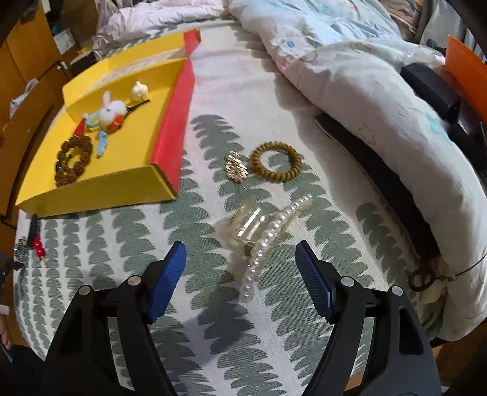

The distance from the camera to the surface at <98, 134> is 10 in.
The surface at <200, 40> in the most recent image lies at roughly 16 in from the camera.
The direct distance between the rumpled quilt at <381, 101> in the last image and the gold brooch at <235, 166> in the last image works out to 7 in.
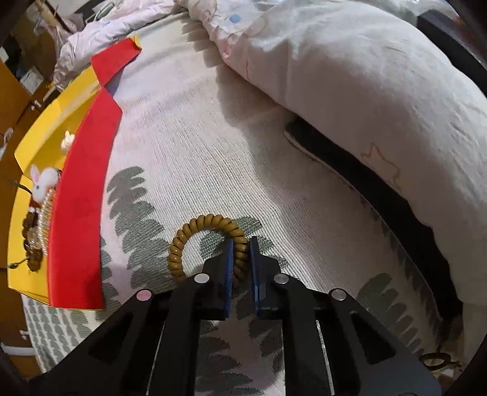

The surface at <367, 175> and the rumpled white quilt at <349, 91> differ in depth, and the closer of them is the rumpled white quilt at <349, 91>.
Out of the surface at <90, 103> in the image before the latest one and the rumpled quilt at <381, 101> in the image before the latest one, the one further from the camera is the surface at <90, 103> in the image before the latest one.
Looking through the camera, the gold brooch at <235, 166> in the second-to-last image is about 8 in away.
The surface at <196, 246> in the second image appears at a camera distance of 5 in.
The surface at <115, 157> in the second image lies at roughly 7 in from the camera.
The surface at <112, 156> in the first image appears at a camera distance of 9 in.
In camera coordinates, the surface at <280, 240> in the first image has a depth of 7 in.
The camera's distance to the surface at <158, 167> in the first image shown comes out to 5 in.
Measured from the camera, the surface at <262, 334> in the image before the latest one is 5 in away.
